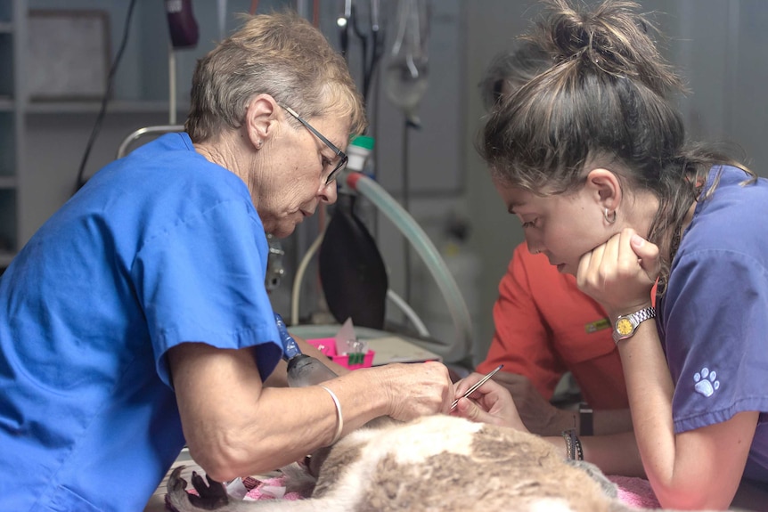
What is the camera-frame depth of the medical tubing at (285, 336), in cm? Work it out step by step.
Edge pixels: (277, 313), (288, 360)
Real size across the line of sight ≈ 8.5 cm
Apparent size = √((288 - 277)² + (360 - 313)²) = 48 px
Focal length ≈ 790 px
Depth = focal length · real size / apparent size = 790 · 8.5 / 48 = 139.9 cm
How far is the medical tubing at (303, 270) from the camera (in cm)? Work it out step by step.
Edge pixels: (320, 232), (292, 326)
Real size across the line of sight ≈ 29.0 cm
Apparent size = √((320 - 292)² + (326 - 232)²) = 98 px
Depth = focal length · real size / apparent size = 790 · 29.0 / 98 = 233.8 cm
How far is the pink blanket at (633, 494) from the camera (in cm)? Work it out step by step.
Edge pixels: (608, 477), (659, 507)
Real size across the line of sight ≈ 9.3 cm
Apparent size = √((659 - 608)² + (507 - 477)²) = 59 px
Depth = focal length · real size / apparent size = 790 · 9.3 / 59 = 124.5 cm
